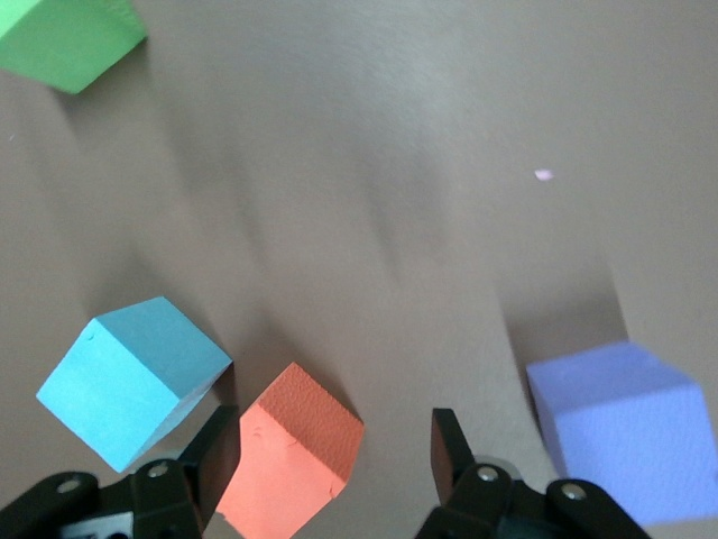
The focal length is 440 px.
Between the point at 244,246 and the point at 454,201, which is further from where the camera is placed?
the point at 244,246

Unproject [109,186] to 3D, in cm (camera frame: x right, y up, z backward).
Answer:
(-16.0, 5.5, -27.2)

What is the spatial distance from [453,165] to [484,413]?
5.68 inches

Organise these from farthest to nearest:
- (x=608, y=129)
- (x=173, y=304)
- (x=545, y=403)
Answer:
(x=173, y=304)
(x=608, y=129)
(x=545, y=403)

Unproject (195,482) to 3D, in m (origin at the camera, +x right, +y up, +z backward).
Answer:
(-0.045, -0.056, -0.117)

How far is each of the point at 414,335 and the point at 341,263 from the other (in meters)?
0.060

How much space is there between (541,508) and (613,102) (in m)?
0.207

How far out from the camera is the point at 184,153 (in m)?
0.262

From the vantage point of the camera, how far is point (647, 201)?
0.227m

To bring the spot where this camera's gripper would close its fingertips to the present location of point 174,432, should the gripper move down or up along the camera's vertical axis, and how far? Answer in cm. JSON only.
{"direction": "down", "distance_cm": 4.3}

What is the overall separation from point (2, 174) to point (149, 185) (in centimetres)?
10.4

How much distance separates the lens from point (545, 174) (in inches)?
9.17

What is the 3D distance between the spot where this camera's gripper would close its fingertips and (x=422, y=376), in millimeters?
104

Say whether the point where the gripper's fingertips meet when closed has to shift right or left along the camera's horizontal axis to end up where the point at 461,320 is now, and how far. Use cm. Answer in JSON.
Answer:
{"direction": "right", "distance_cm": 6.7}

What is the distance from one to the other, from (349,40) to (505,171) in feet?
0.368

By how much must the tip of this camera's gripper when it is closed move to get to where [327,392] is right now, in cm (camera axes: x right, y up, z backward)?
(-1.1, -1.0, -10.1)

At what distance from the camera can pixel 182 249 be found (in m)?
0.270

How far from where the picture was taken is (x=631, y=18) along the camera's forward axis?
0.218 meters

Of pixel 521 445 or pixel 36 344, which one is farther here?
pixel 36 344

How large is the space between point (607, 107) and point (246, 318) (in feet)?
0.769

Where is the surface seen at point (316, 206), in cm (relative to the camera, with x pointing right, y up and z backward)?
(-2.7, 4.0, -25.4)

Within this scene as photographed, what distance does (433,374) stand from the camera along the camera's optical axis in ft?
0.842

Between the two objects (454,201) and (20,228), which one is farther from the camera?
(20,228)

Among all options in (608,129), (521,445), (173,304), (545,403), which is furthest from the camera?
(173,304)

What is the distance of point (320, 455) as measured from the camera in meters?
0.214

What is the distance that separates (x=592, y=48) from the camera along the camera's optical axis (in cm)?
22.2

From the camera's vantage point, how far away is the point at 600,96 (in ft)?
0.735
